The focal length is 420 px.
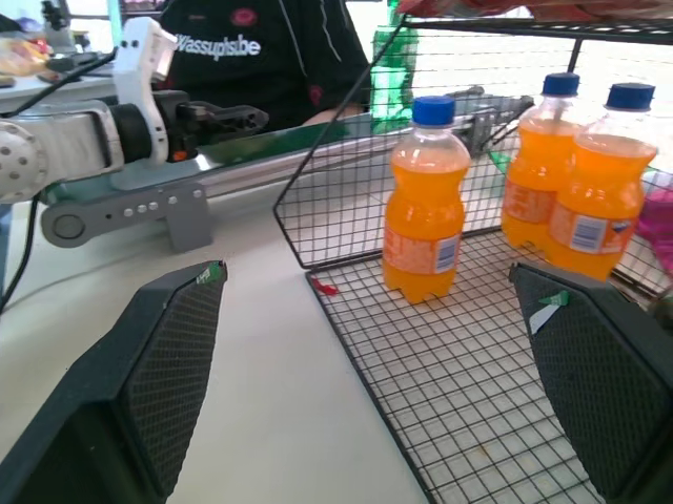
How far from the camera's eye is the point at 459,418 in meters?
0.251

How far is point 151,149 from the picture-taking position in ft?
1.189

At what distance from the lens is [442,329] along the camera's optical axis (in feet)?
1.039

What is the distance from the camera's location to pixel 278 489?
21.8cm

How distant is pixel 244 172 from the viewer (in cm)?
43.0

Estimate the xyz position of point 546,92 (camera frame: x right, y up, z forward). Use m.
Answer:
(0.178, 0.134, 0.346)

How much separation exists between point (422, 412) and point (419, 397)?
11mm

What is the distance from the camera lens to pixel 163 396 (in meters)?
0.066

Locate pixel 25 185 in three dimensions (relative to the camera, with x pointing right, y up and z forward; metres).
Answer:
(-0.216, 0.047, 0.287)

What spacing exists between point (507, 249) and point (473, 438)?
218 millimetres

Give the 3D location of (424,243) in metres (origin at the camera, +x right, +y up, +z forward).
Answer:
(0.067, 0.007, 0.308)

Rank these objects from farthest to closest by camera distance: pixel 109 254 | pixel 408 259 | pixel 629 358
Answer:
1. pixel 109 254
2. pixel 408 259
3. pixel 629 358

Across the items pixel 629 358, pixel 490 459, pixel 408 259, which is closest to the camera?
pixel 629 358

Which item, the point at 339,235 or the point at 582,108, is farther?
the point at 339,235

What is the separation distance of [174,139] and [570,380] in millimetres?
371

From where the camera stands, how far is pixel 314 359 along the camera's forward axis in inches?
11.56

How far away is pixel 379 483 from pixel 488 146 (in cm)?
54.8

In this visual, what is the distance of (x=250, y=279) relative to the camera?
378 mm

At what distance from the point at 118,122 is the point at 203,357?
1.044 ft

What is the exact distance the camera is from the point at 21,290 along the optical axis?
37.5cm

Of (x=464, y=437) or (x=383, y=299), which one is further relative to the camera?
(x=383, y=299)

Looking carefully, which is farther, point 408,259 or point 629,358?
point 408,259

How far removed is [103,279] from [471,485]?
0.349 metres
